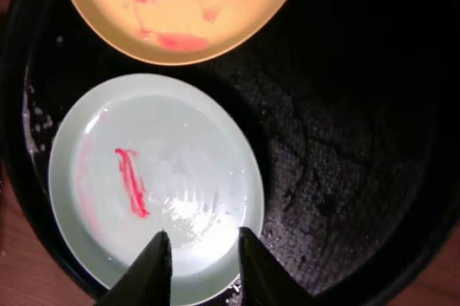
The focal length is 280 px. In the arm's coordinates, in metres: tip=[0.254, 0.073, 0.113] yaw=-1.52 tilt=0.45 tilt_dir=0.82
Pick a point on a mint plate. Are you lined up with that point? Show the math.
Mint plate: at (155, 181)
Going straight down, the gripper lands at: (248, 180)
Error right in the picture ≈ -0.076 m
Error up in the picture ≈ -0.008 m
Picture right, in the arm's axes = (cos(yaw), sin(yaw)) = (cos(-1.52), sin(-1.52)) = (0.051, -0.999)
Picture up, in the arm's axes = (-sin(yaw), cos(yaw)) = (0.999, 0.051)
Move = error right * picture right + error up * picture up = -0.076 * (0.051, -0.999) + (-0.008) * (0.999, 0.051) = (-0.012, 0.076) m
Target = tip + move = (0.254, 0.073) + (-0.012, 0.076) = (0.242, 0.149) m
Length of the move = sqrt((-0.012)^2 + 0.076^2) = 0.077 m
Lined up (within 0.02 m)? 0.077 >= 0.02, so no
